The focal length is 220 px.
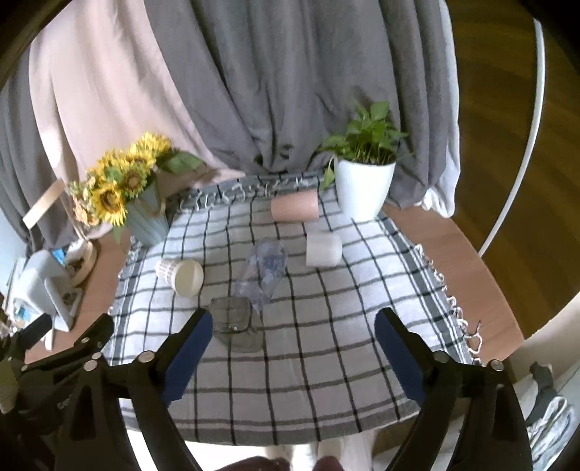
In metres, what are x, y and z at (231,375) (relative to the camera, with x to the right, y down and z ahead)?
(-0.096, 0.197, 0.297)

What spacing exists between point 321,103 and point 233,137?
0.826ft

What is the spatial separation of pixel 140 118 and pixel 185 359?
607 millimetres

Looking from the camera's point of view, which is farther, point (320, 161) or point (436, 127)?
point (320, 161)

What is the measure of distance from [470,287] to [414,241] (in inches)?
6.94

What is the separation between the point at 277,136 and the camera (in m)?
0.534

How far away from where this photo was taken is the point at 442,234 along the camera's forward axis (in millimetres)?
475

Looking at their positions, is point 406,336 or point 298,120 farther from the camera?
point 298,120

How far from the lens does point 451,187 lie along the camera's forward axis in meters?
0.463

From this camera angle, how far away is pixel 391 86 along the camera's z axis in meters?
0.365

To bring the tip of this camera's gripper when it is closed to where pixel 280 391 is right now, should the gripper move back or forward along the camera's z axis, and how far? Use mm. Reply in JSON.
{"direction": "forward", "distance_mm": 149}

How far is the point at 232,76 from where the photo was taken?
380 millimetres

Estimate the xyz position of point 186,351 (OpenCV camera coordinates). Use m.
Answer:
(-0.044, 0.043, 0.078)

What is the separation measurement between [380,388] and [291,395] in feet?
0.434

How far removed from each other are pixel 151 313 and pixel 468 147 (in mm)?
812

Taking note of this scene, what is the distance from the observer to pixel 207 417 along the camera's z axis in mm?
247

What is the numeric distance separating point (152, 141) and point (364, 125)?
0.460 metres

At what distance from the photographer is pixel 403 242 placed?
454 mm

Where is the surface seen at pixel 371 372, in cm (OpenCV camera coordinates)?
(11.8, 18.7, 28.4)

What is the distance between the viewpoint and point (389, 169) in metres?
0.412

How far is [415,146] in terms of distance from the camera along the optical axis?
0.422 metres

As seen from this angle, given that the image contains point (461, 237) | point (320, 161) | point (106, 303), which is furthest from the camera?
point (320, 161)

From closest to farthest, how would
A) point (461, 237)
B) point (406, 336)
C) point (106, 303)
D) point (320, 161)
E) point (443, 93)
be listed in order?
1. point (406, 336)
2. point (443, 93)
3. point (106, 303)
4. point (461, 237)
5. point (320, 161)

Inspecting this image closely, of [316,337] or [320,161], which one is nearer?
[316,337]

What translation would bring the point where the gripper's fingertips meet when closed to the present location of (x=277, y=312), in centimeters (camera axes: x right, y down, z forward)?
(-2.9, 7.3, 24.5)

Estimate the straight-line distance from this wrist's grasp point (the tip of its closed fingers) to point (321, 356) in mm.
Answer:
228

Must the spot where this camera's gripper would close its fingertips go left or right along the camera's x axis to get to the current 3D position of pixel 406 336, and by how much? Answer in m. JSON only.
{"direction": "right", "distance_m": 0.046}
